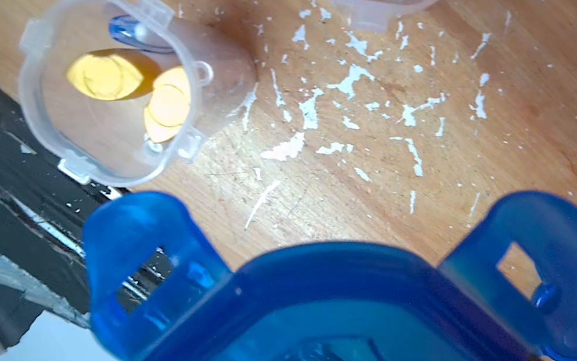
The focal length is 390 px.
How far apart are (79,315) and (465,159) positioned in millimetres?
370

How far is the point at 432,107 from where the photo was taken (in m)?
0.294

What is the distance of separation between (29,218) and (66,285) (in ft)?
0.211

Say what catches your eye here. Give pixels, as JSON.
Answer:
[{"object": "blue toothbrush", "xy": [127, 30]}, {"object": "blue four-tab lid", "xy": [322, 357]}]

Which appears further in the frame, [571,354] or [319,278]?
[571,354]

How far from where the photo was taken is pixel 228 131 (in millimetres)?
327

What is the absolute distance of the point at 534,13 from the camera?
0.864 feet

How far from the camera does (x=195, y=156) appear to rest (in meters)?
0.338

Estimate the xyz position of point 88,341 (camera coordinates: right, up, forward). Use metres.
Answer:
(-0.184, -0.138, 0.405)

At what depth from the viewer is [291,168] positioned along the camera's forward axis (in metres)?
0.327

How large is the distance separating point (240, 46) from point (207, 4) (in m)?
0.038

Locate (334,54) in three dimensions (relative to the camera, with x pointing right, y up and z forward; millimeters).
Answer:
(37, 92, 296)

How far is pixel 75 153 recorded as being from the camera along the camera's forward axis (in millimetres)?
205

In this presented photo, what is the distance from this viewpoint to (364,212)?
32.6cm

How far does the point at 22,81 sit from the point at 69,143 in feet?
0.105

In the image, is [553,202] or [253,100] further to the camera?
[253,100]

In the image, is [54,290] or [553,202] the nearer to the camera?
[553,202]

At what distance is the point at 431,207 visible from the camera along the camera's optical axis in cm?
31.6
